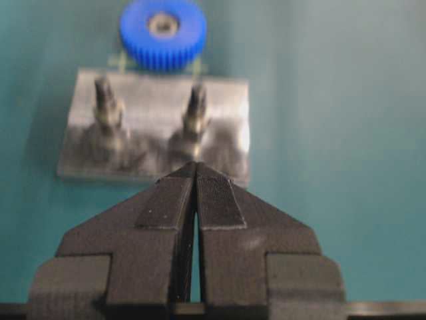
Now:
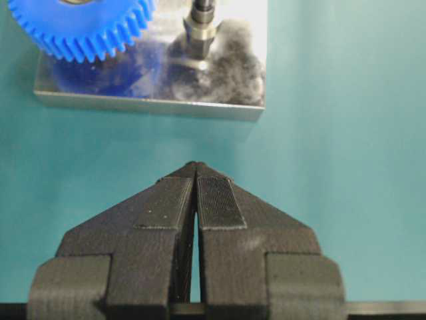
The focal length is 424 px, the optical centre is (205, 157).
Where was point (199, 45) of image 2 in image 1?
[193, 136]
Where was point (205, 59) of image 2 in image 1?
[198, 147]
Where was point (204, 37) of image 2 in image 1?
[197, 130]
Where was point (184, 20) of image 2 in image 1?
[182, 116]
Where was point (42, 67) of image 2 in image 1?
[65, 151]
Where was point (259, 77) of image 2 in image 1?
[243, 161]
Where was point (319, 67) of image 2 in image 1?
[292, 157]
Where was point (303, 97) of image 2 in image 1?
[280, 180]
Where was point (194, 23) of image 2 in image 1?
[190, 118]
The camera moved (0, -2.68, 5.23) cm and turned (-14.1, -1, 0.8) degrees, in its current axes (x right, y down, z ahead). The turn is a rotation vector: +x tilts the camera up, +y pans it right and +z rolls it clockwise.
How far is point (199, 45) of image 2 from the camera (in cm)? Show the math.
Match in image 1: (193, 136)
Lens distortion: small
Corrected for the turn = (193, 136) rotated by (14.1, 1, -0.8) degrees = (199, 28)
Shift in y = 28 - 45 = -17 px
Pixels from centre = 28 - 157 = -129 px
Depth = (focal length × move down - pixels from centre × move ahead) / shift = (424 × (-2.68) - (-129) × 5.23) / (-17) = (-1136.32 - (-674.67)) / (-17) = -461.65 / (-17) = 27.2 cm
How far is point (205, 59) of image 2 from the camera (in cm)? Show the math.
Match in image 1: (198, 147)
Lens distortion: small
Corrected for the turn = (198, 147) rotated by (14.1, 1, -0.8) degrees = (204, 40)
Shift in y = 40 - 59 = -19 px
Pixels from centre = 40 - 157 = -117 px
Depth = (focal length × move down - pixels from centre × move ahead) / shift = (424 × (-2.68) - (-117) × 5.23) / (-19) = (-1136.32 - (-611.91)) / (-19) = -524.41 / (-19) = 27.6 cm
